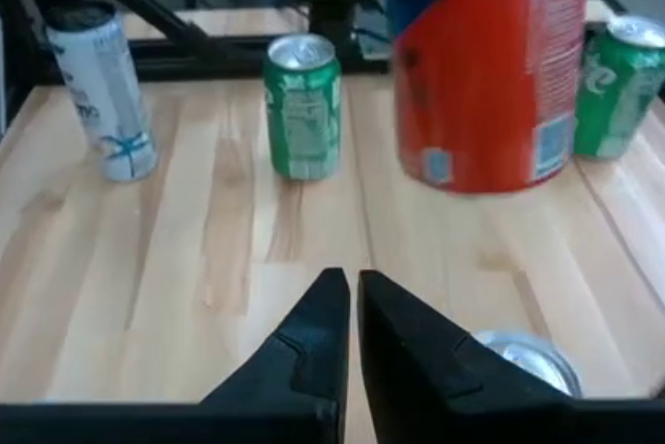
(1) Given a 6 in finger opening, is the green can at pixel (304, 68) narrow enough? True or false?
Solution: True.
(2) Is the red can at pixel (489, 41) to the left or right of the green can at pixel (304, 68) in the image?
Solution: right
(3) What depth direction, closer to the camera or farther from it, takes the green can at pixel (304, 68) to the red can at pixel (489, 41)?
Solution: closer
